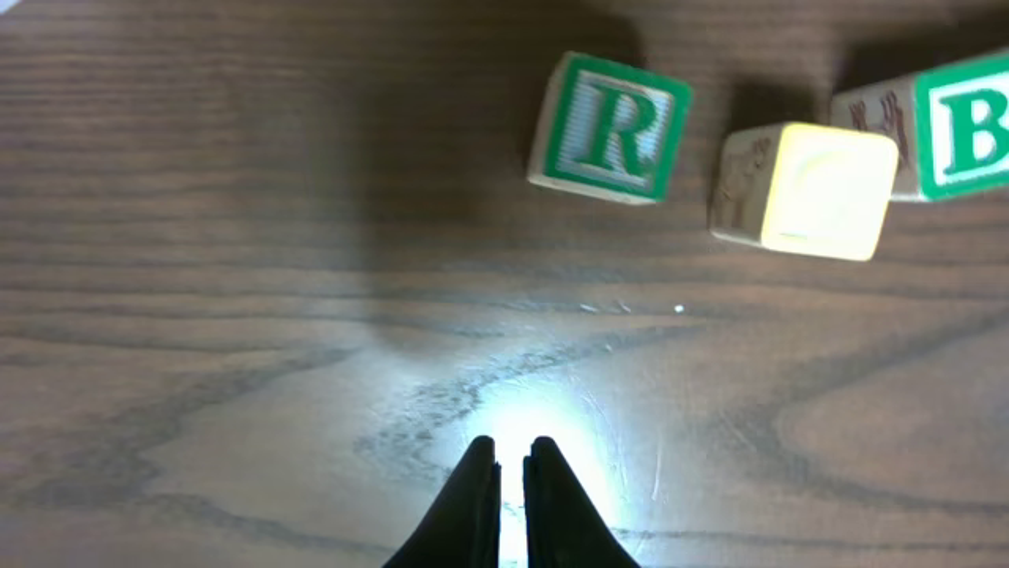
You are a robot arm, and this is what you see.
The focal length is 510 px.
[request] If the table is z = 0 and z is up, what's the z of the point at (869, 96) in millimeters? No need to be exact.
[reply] ~16mm
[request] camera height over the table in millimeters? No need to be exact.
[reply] ~149mm
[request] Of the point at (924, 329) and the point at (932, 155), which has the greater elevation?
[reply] the point at (932, 155)
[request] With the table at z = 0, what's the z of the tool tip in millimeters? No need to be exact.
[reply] ~62mm
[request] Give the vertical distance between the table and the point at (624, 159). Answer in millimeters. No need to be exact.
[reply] ~30mm
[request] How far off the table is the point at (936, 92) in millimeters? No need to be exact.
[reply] ~30mm
